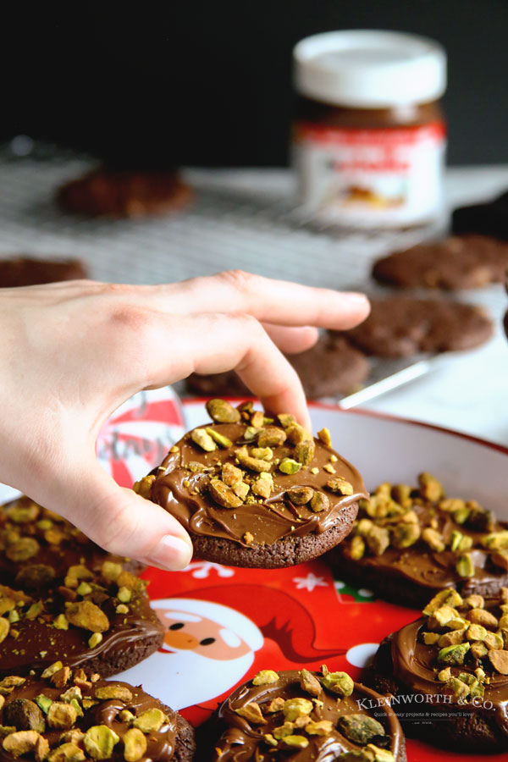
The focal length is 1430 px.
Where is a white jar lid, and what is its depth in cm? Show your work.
Pixel: (369, 69)
Endpoints: (295, 65), (445, 70)
Size in pixels = sqrt((445 - 295)^2 + (70 - 65)^2) = 150 px
True size ≈ 7.7 cm
Distance = focal length * true size / size in pixels = 1430 * 7.7 / 150 = 73.4 cm
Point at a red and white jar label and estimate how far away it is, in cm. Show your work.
Pixel: (370, 173)
Endpoints: (297, 170), (441, 177)
Size in pixels = sqrt((441 - 297)^2 + (177 - 170)^2) = 144 px
True size ≈ 7.5 cm
Distance = focal length * true size / size in pixels = 1430 * 7.5 / 144 = 74.5 cm
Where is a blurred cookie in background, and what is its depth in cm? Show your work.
Pixel: (310, 367)
Endpoints: (188, 389), (367, 361)
Size in pixels = sqrt((367 - 188)^2 + (389 - 361)^2) = 181 px
True size ≈ 7.9 cm
Distance = focal length * true size / size in pixels = 1430 * 7.9 / 181 = 62.4 cm
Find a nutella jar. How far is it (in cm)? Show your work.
Pixel: (369, 129)
Endpoints: (364, 30), (374, 227)
Size in pixels = sqrt((374 - 364)^2 + (227 - 30)^2) = 197 px
True size ≈ 10.2 cm
Distance = focal length * true size / size in pixels = 1430 * 10.2 / 197 = 74.0 cm
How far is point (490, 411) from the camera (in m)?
0.626
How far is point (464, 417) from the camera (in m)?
0.621
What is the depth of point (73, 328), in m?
0.449
